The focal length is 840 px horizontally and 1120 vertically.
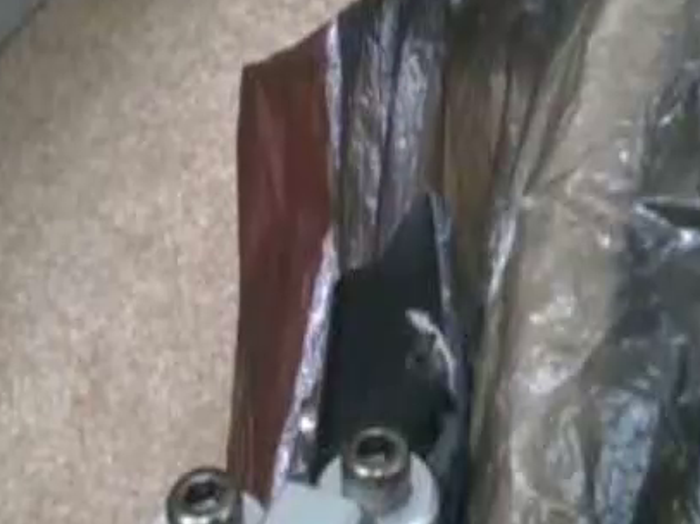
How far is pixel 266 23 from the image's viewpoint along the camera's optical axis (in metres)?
0.499

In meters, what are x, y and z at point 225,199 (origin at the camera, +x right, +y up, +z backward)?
(-0.064, 0.025, -0.448)

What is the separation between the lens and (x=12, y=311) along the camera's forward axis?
0.404 meters

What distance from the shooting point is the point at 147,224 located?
17.09 inches

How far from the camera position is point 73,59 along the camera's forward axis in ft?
1.523

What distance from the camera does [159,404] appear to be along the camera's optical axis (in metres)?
0.399

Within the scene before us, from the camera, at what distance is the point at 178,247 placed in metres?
0.432

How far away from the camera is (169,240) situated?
43.3 centimetres

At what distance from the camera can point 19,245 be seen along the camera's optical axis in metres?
0.418

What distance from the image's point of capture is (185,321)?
1.370 ft
